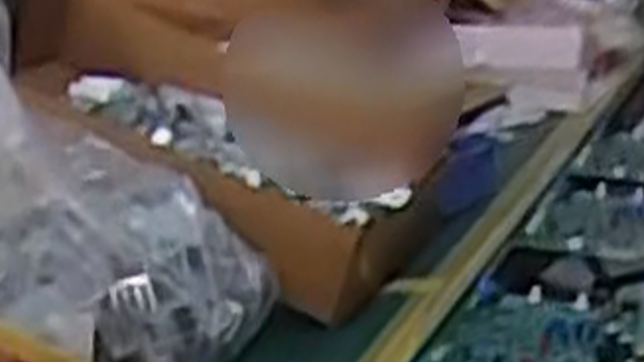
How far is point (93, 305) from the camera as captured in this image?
0.813 metres

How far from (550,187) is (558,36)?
2.164 ft

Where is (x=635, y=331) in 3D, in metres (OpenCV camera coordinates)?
(0.219, 0.105, 1.037)

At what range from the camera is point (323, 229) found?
103.4 centimetres

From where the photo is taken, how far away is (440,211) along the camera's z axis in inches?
47.95

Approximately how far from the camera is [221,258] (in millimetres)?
944

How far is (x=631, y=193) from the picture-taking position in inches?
56.92

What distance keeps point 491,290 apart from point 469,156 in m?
0.262

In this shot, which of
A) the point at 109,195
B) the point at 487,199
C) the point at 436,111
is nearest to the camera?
the point at 109,195

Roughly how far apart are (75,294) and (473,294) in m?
0.399

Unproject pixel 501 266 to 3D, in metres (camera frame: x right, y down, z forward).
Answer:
(0.148, 0.071, 1.235)

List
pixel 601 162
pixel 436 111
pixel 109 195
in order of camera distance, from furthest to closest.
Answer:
pixel 436 111, pixel 601 162, pixel 109 195

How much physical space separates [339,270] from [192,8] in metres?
0.711

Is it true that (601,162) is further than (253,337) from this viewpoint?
Yes

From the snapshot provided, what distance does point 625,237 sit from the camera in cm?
129.0

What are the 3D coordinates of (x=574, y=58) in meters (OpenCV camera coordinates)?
(0.334, -0.163, 1.984)

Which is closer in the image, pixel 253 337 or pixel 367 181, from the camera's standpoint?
pixel 253 337

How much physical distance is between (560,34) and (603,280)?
0.718 m

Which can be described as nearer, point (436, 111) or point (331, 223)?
point (331, 223)

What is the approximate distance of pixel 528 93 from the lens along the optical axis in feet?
5.918

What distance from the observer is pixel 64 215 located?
826mm

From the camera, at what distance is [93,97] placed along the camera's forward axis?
1.164m

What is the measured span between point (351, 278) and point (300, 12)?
0.473 meters
